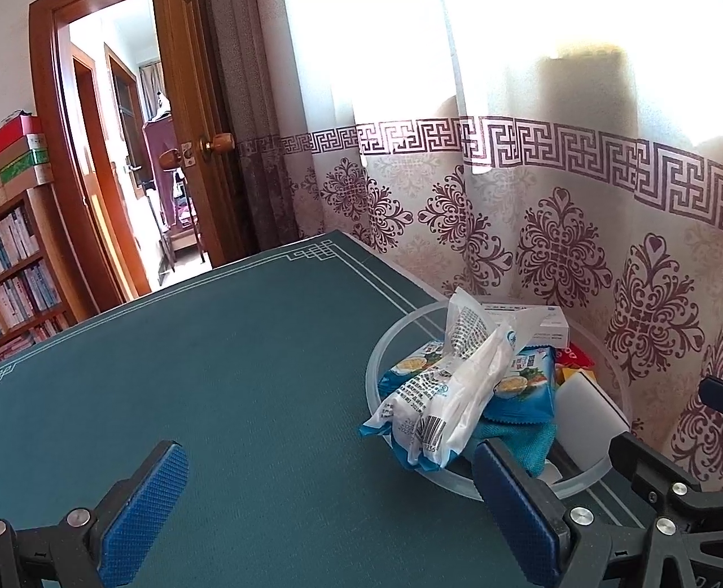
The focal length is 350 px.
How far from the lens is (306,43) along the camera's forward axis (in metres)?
0.582

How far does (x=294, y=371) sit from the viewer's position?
328 mm

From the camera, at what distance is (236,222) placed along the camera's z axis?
971mm

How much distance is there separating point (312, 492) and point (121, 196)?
2687 mm

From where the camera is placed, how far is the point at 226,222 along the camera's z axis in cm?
85.0

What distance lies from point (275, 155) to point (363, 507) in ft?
3.185

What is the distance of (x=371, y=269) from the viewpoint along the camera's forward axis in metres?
0.498

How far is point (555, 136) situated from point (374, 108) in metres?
0.249

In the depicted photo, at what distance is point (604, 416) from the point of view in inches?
7.00

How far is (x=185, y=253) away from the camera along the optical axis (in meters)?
3.171

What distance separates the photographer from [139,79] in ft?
10.418

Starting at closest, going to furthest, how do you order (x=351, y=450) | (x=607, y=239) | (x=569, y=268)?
1. (x=351, y=450)
2. (x=607, y=239)
3. (x=569, y=268)

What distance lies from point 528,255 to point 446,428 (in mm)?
272

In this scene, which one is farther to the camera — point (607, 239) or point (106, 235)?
point (106, 235)

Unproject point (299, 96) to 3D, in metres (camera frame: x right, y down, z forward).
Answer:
(-0.134, -0.476, 0.728)

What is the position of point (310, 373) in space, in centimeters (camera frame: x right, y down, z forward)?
(-4.8, 7.6, 32.4)

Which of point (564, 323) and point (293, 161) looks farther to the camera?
point (293, 161)
